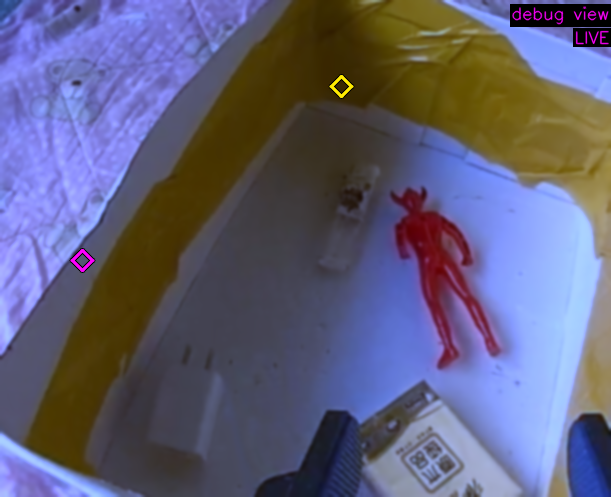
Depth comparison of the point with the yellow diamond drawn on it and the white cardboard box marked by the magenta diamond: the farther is the point with the yellow diamond drawn on it.
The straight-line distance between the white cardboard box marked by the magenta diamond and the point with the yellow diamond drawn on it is 242 mm.
